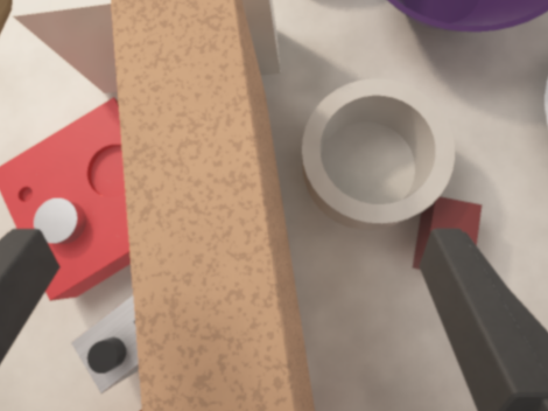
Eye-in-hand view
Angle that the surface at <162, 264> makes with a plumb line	90 deg
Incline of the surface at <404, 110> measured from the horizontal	90 deg
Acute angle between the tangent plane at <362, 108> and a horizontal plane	90 deg
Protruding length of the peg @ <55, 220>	0.01 m
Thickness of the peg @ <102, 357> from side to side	0.02 m
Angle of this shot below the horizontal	79 deg
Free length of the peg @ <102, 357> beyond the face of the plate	0.01 m
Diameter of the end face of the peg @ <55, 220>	0.03 m
